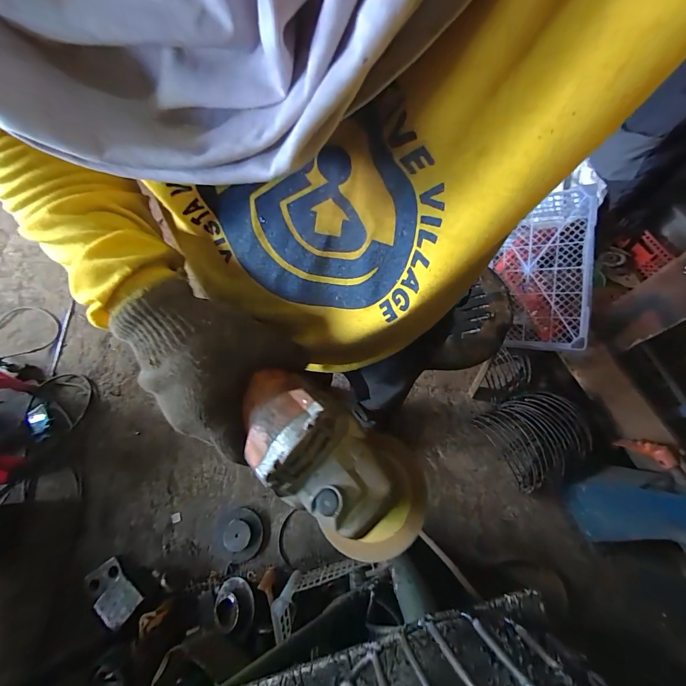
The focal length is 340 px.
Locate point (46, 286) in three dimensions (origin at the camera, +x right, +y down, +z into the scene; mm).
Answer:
(-1238, -238, 1432)

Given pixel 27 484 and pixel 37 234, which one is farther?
pixel 27 484

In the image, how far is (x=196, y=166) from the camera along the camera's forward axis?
0.469 ft

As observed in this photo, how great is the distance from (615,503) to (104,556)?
4.743 ft

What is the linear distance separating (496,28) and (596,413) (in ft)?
4.09

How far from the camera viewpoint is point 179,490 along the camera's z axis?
1103mm

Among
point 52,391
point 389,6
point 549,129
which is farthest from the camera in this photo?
point 52,391

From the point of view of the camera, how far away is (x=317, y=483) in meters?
0.23

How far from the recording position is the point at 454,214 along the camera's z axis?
0.16 m

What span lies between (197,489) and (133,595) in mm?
292

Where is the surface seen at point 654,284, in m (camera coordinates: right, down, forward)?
(0.735, -0.139, 0.809)

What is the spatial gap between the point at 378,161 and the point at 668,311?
0.98 m

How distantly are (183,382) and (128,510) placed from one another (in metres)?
1.11

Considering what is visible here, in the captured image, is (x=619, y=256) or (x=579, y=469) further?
(x=619, y=256)

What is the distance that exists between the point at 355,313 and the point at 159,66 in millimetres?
164

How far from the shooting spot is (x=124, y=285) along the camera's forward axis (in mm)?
234

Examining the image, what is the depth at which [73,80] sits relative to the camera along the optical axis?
0.478 ft

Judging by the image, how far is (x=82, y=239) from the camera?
0.24 metres

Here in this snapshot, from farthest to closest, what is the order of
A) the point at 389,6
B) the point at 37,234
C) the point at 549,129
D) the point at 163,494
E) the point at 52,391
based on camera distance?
the point at 52,391 > the point at 163,494 > the point at 37,234 > the point at 549,129 > the point at 389,6

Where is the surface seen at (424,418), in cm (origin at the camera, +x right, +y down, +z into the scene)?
(27.3, 25.3, 115.0)

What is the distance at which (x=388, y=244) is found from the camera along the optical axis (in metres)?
0.20

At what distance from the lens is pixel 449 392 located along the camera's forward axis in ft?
3.99

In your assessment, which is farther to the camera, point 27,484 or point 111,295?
point 27,484
